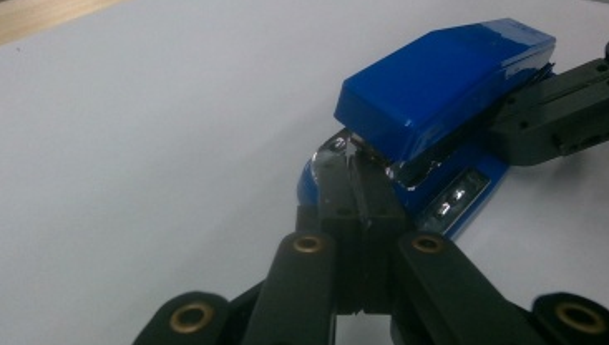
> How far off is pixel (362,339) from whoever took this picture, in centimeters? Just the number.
11.0
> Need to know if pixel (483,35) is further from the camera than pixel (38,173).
No.
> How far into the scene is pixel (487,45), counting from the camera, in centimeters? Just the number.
10.9
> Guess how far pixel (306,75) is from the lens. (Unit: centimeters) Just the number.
18.3
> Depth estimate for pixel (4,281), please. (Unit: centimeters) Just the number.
12.2
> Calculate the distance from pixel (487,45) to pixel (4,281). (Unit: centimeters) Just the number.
17.4
